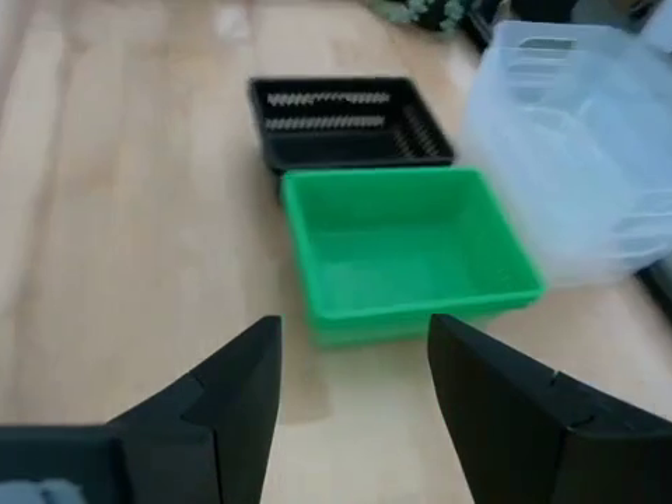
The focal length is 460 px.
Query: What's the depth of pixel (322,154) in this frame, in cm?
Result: 42.1 centimeters
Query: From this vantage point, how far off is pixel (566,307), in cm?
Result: 37.9 centimeters
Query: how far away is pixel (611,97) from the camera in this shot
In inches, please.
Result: 16.7 inches
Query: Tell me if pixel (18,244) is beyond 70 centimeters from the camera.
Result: nope
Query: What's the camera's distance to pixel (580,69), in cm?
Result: 43.0 centimeters
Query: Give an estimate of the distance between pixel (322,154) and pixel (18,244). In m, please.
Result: 0.255 meters
